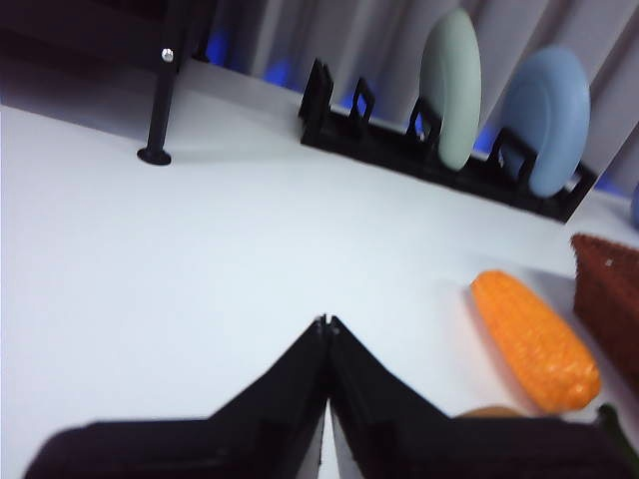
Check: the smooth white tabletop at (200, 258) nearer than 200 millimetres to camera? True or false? false
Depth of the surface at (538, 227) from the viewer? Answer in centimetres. 61.1 centimetres
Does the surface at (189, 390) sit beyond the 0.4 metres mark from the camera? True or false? false
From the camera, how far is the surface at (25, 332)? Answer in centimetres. 22.8 centimetres
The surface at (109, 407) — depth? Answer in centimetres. 21.2 centimetres
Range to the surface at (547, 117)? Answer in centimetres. 57.5 centimetres
